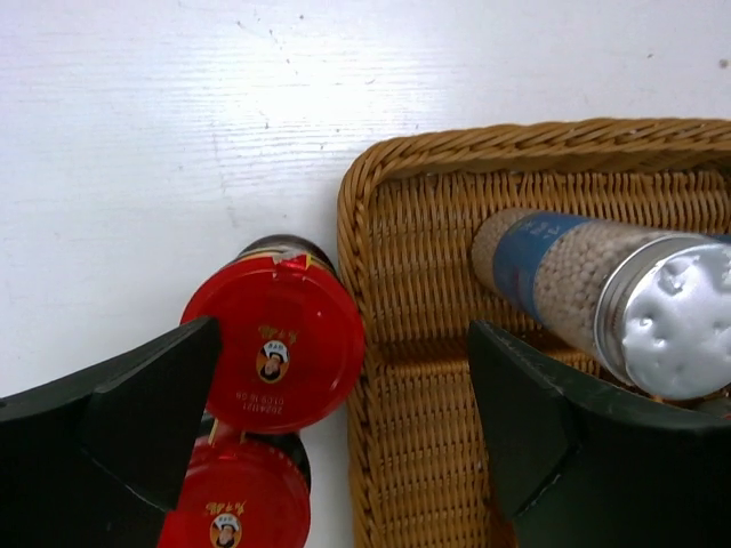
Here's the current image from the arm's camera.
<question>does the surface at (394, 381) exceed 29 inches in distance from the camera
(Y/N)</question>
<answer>N</answer>
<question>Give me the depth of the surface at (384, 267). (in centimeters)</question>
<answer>Approximately 29.0 centimeters.</answer>
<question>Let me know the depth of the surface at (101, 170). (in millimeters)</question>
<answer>264 millimeters or so.</answer>
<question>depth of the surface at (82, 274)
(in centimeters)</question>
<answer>27.3 centimeters.</answer>
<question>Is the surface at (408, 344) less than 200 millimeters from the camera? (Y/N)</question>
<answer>N</answer>
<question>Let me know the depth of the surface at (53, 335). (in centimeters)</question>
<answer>27.6 centimeters.</answer>
